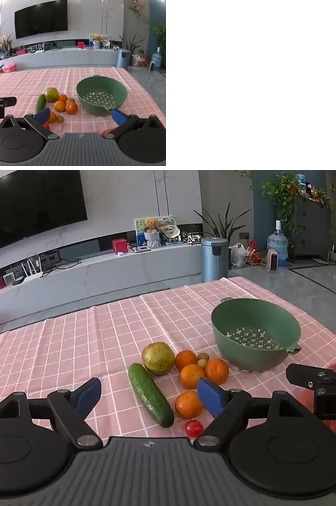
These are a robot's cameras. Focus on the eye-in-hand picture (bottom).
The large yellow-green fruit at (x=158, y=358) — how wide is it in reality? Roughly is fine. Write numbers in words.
six centimetres
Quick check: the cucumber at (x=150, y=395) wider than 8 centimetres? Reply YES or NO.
NO
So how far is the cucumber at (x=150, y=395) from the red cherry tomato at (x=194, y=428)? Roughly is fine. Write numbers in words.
nine centimetres
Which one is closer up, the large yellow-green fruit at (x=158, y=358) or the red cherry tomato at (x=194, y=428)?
the red cherry tomato
